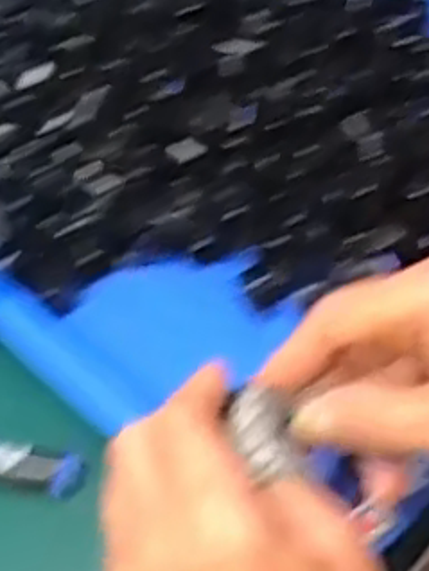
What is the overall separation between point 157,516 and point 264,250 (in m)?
0.181

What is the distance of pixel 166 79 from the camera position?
1.582ft

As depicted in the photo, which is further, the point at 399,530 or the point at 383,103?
the point at 383,103

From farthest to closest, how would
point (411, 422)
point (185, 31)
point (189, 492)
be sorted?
1. point (185, 31)
2. point (411, 422)
3. point (189, 492)

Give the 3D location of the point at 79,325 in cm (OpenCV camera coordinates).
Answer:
(-5.7, 1.7, 44.6)

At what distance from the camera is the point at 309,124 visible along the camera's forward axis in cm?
47.6

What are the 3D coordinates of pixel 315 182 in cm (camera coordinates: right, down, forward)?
(4.5, -4.7, 46.9)

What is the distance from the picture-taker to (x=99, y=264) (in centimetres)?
47.1

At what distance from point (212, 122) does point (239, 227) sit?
5.0cm

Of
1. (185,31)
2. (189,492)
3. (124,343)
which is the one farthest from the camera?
(185,31)

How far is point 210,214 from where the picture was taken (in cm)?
46.9

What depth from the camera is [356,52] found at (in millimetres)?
510

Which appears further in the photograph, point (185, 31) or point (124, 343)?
point (185, 31)

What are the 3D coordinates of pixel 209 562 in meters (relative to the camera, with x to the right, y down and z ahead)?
(-0.001, 0.076, 0.294)

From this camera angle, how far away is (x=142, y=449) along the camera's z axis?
12.91 inches

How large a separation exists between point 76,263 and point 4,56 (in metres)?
0.119

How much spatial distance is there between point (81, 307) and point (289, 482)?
15.3cm

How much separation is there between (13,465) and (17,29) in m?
0.219

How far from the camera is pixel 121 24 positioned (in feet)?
1.630

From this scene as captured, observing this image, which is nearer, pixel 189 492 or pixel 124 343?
pixel 189 492

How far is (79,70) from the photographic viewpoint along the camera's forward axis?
0.494 m

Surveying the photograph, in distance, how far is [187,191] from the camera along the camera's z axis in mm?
470

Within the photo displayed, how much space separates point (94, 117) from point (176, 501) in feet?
0.773
